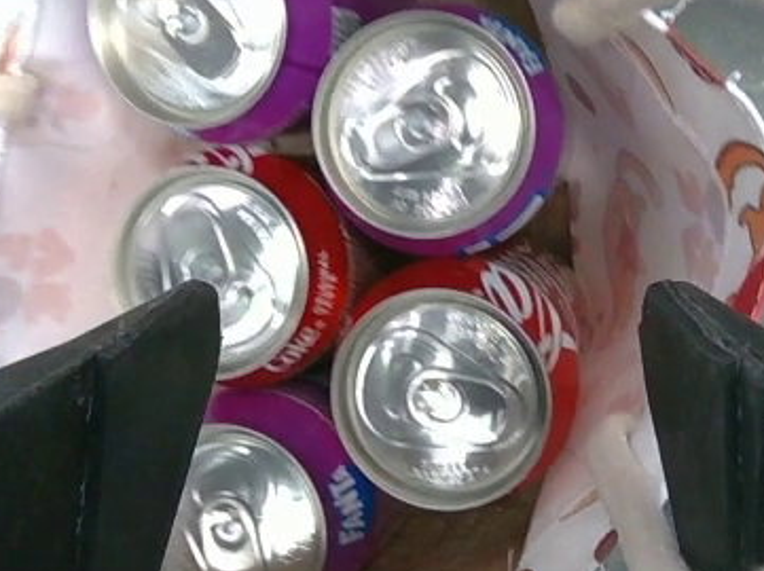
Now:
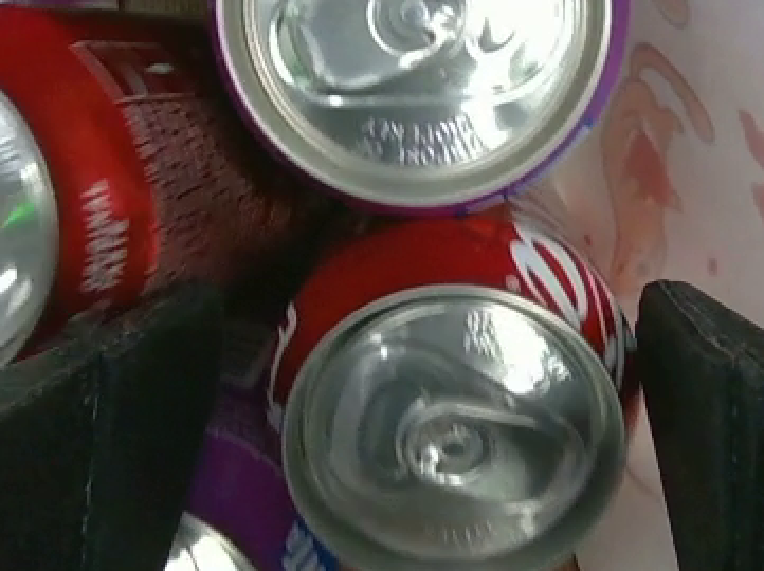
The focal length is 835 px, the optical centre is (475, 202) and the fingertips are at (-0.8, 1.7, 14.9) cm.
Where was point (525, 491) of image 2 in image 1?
[489, 432]
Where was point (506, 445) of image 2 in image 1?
[475, 399]
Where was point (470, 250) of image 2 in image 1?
[458, 273]
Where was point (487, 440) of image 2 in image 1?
[462, 396]
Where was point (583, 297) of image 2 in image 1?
[528, 307]
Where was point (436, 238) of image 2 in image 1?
[438, 266]
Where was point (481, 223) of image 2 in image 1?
[473, 261]
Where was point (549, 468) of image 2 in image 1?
[504, 416]
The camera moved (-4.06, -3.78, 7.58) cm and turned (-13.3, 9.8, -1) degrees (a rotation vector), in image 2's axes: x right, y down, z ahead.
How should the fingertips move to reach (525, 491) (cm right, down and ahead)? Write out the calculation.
In image 1: (489, 432)
Lens distortion: small
Without the rotation = (489, 432) rotated by (13.3, -9.8, 1) degrees = (344, 233)
Disparity in y = 233 - 491 = -258 px
Pixels from centre = 233 - 202 = 31 px
Depth = (focal length * move down - pixels from centre * move ahead) / disparity = (835 * (-3.78) - 31 * 7.58) / (-258) = (-3156.3 - 234.98) / (-258) = -3391.28 / (-258) = 13.1 cm
Right of the camera = (x - centre x) * depth / focal length = (525 - 475) * 13.1 / 835 = 0.8 cm
Down from the camera = (y - centre y) * depth / focal length = (491 - 202) * 13.1 / 835 = 4.5 cm
From the fingertips = (right, down, depth) - fingertips = (0.8, 4.5, 13.1) - (-0.8, 1.7, 14.9) = (1.6, 2.8, -1.8) cm
Between the fingers? maybe
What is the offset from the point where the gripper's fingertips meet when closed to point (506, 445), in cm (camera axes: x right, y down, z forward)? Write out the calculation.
In image 1: (475, 399)
Lens distortion: small
Without the rotation = (475, 399) rotated by (13.3, -9.8, 1) degrees = (330, 201)
Disparity in y = 201 - 445 = -244 px
Pixels from centre = 201 - 202 = -1 px
Depth = (focal length * move down - pixels from centre * move ahead) / disparity = (835 * (-3.78) - (-1) * 7.58) / (-244) = (-3156.3 - (-7.58)) / (-244) = -3148.72 / (-244) = 12.9 cm
Right of the camera = (x - centre x) * depth / focal length = (506 - 475) * 12.9 / 835 = 0.5 cm
Down from the camera = (y - centre y) * depth / focal length = (445 - 202) * 12.9 / 835 = 3.8 cm
From the fingertips = (right, down, depth) - fingertips = (0.5, 3.8, 12.9) - (-0.8, 1.7, 14.9) = (1.3, 2.1, -2.0) cm
Between the fingers? maybe
